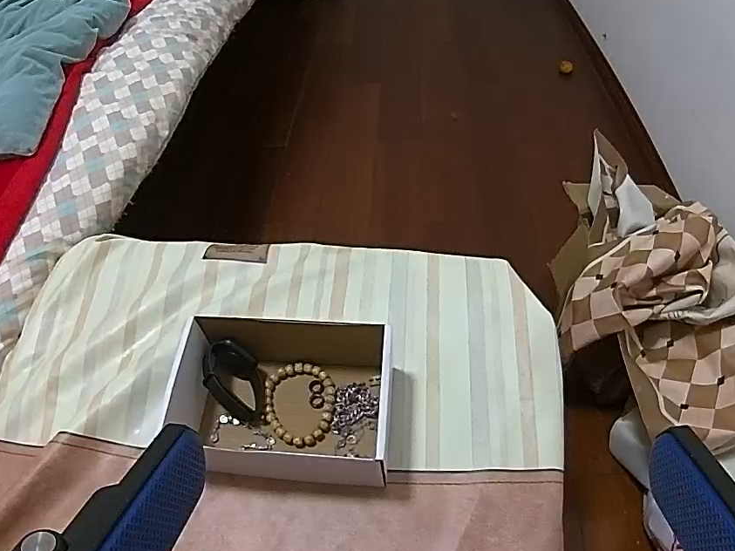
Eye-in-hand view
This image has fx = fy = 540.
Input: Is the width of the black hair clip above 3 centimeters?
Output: yep
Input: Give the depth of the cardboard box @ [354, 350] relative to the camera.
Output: 46.9 centimeters
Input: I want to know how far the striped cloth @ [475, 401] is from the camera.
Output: 47.1 centimeters
